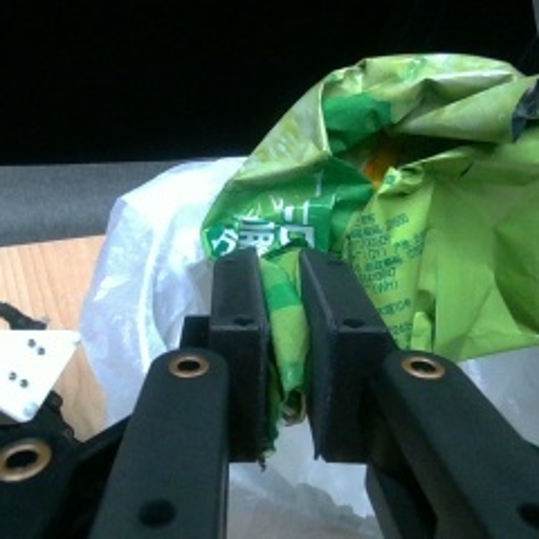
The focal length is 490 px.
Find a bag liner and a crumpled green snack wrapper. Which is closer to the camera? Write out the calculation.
Bag liner: pixel (147, 279), depth ≈ 17.3 cm
Crumpled green snack wrapper: pixel (448, 212), depth ≈ 11.4 cm
Compare the depths: 11.4 < 17.3
Answer: crumpled green snack wrapper
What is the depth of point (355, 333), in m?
0.075
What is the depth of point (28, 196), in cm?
132.0
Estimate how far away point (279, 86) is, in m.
1.338
